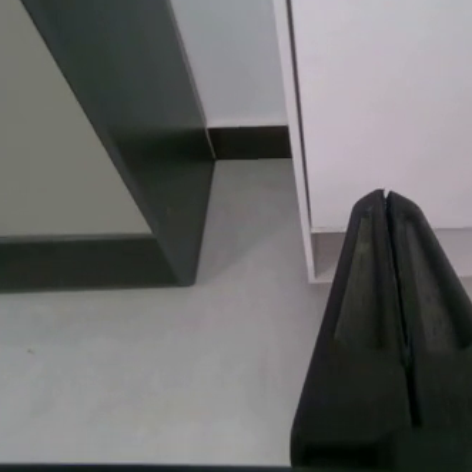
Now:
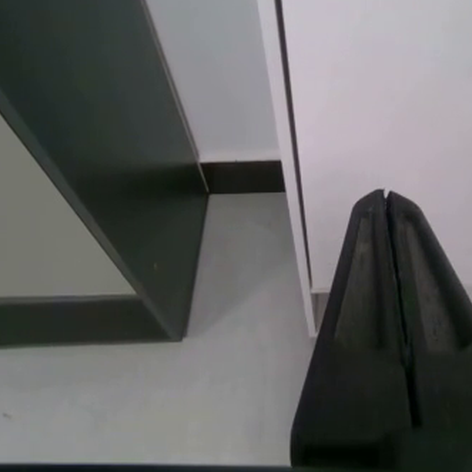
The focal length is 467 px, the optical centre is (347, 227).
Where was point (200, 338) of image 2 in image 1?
[208, 285]
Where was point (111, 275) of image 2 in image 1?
[131, 214]
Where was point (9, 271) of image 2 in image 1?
[39, 209]
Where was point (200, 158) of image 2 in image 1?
[207, 124]
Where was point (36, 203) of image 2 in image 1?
[69, 136]
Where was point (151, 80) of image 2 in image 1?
[166, 43]
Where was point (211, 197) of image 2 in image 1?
[218, 163]
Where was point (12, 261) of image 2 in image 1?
[43, 198]
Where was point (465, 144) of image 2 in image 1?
[442, 78]
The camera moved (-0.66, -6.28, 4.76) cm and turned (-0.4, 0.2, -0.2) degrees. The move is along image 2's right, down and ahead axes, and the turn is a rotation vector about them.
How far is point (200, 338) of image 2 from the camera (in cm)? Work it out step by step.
Match in image 1: (208, 285)
Lens distortion: small
With the camera's turn undone = (208, 285) rotated by (0.4, -0.2, 0.2) degrees = (206, 281)
Disparity in y = 281 - 338 = -57 px
Pixels from centre = 281 - 227 = 54 px
Depth = (focal length · move down - pixels from centre · move ahead) / disparity = (467 · (-6.28) - 54 · 4.76) / (-57) = (-2932.76 - 257.04) / (-57) = -3189.8 / (-57) = 56.0 cm
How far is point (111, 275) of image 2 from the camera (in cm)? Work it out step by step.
Match in image 1: (131, 214)
Lens distortion: small
With the camera's turn undone = (131, 214) rotated by (0.4, -0.2, 0.2) degrees = (129, 210)
Disparity in y = 210 - 275 = -65 px
Pixels from centre = 210 - 227 = -17 px
Depth = (focal length · move down - pixels from centre · move ahead) / disparity = (467 · (-6.28) - (-17) · 4.76) / (-65) = (-2932.76 - (-80.92)) / (-65) = -2851.84 / (-65) = 43.9 cm
